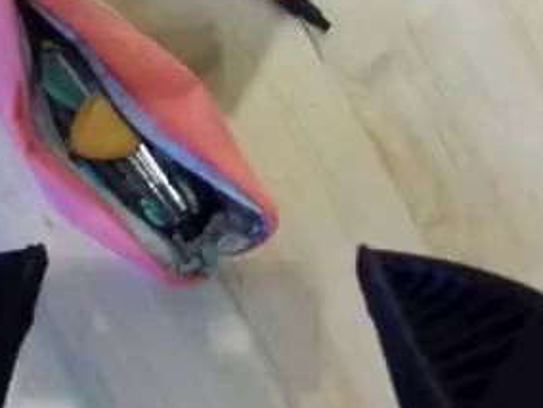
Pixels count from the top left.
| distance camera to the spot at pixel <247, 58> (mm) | 461 |
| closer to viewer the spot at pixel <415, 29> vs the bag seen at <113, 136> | bag seen at <113, 136> |
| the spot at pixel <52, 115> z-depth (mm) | 387 |
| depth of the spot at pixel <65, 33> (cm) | 34.5 |
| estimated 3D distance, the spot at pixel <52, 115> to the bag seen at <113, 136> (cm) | 3.7 |
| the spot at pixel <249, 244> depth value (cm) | 41.1 |
